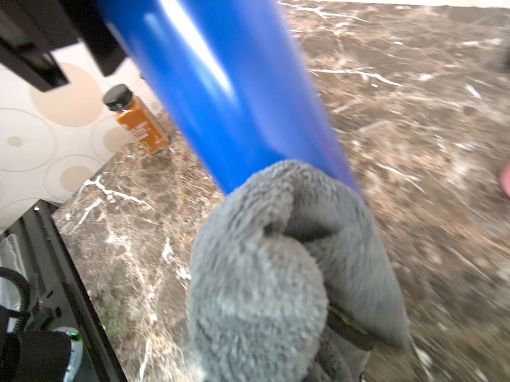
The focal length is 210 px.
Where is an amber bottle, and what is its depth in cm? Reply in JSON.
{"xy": [135, 118], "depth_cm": 33.8}
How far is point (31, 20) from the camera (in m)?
0.066
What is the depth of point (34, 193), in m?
0.413
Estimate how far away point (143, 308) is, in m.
0.261
